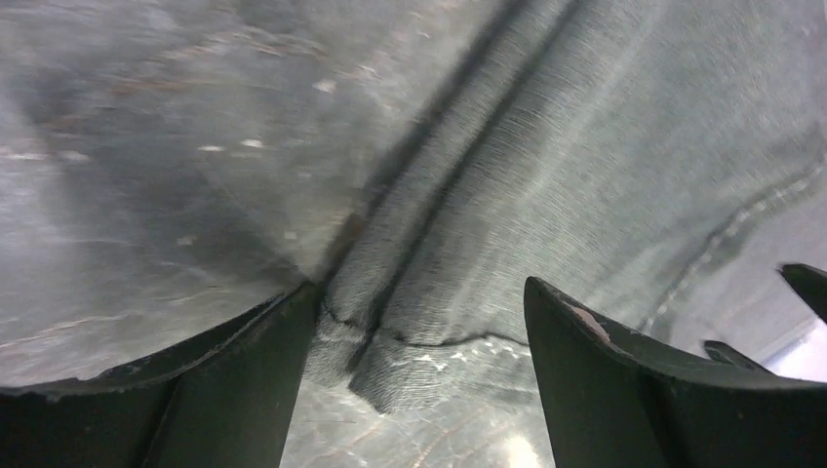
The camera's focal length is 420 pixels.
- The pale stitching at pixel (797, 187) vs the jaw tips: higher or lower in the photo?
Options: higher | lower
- higher
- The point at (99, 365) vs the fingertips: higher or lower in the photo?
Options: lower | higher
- lower
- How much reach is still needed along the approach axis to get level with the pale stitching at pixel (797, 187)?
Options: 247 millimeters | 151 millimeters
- 151 millimeters
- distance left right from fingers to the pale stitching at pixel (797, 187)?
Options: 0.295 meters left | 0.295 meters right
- 0.295 meters right
